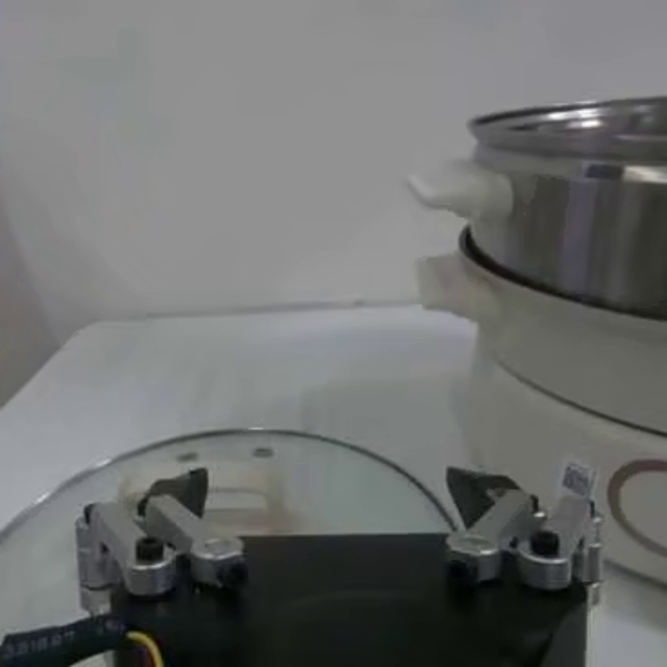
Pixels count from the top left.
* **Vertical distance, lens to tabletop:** 253 millimeters
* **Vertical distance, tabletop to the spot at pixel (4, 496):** 0 millimeters
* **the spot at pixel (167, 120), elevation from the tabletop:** 218 millimeters
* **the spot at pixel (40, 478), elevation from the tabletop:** 0 millimeters
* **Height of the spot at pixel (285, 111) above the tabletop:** 218 millimeters
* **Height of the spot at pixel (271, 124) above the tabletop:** 205 millimeters
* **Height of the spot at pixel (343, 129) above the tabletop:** 195 millimeters
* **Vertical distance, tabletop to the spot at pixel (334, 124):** 201 millimeters
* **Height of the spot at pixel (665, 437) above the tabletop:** 88 millimeters
